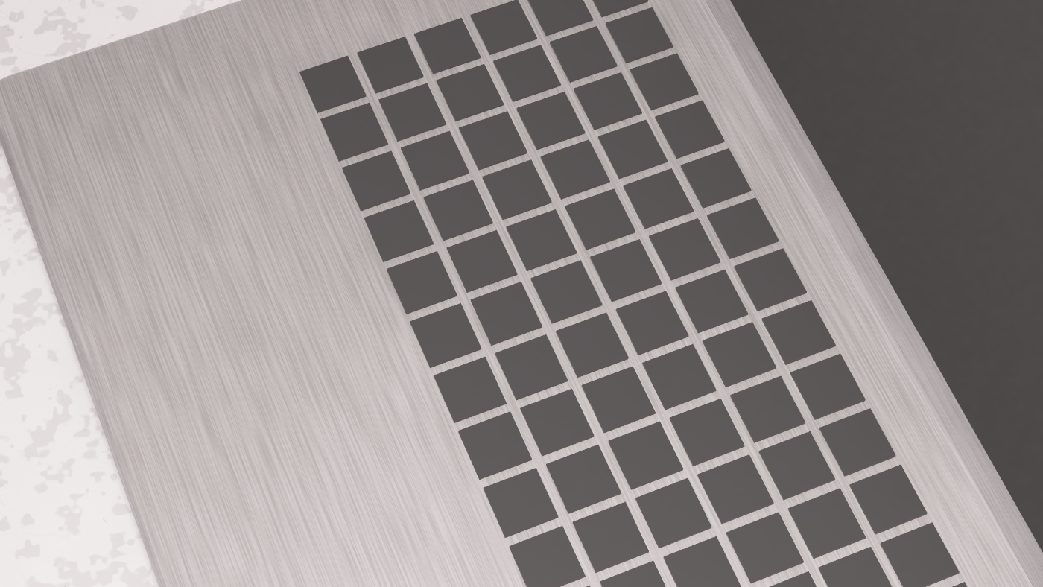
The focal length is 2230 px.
Input: At what distance from the camera does point (124, 71) appear, in inches? Number only.
Output: 27.2
Input: What is the distance between the camera and point (822, 198), in inches? Number only.
Output: 26.3
Input: Could you estimate how far point (641, 153) is from the camera, in inches? Number only.
Output: 26.6
Input: At what distance from the camera does point (945, 565) appear, in inches? Number only.
Output: 24.1
Input: what's the real distance point (912, 381) to point (323, 154)
[inches] Number only.
Output: 7.4
